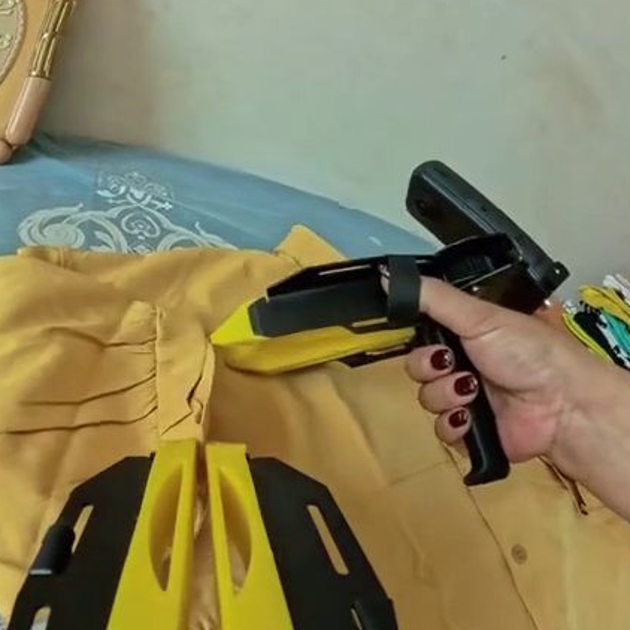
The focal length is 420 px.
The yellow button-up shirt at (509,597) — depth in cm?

about 23.3 cm

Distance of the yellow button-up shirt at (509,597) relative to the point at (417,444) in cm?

about 13.0 cm

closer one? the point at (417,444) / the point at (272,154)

the point at (417,444)

